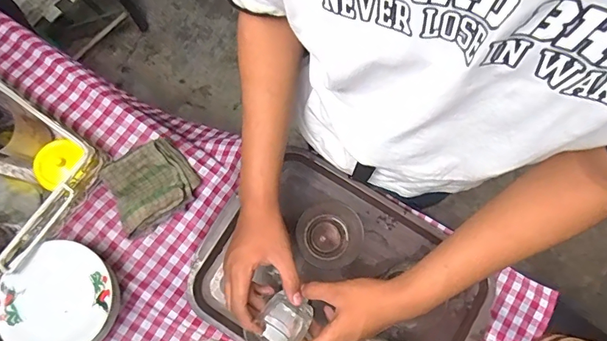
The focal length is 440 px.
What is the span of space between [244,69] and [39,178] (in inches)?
15.14

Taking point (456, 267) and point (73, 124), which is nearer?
point (456, 267)

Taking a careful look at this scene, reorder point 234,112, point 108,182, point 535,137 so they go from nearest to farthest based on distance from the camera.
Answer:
point 535,137, point 108,182, point 234,112

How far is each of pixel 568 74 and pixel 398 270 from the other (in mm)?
505

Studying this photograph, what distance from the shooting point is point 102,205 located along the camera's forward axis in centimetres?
69.0

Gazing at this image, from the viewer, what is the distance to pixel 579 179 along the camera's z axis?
389 millimetres

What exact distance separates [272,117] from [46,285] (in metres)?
0.404

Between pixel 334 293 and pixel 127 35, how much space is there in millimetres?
1480

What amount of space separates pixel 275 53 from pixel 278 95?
4.5 centimetres

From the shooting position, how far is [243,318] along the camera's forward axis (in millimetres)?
497

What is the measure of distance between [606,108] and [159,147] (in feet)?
1.853

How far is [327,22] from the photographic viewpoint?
0.328 metres

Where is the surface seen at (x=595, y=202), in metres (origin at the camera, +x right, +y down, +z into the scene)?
(0.252, 0.028, 0.385)

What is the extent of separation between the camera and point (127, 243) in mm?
674

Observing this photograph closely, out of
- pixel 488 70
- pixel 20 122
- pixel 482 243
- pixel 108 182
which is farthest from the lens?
pixel 108 182

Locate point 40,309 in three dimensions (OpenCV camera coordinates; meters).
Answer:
(-0.353, 0.186, 0.596)

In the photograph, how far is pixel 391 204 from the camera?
0.721m

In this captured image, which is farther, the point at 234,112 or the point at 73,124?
the point at 234,112

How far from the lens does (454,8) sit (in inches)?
10.26

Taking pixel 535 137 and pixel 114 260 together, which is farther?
pixel 114 260

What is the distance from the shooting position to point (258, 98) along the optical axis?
48.8 centimetres

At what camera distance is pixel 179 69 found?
5.245 ft

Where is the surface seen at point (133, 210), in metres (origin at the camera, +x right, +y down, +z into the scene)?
(-0.253, 0.060, 0.659)
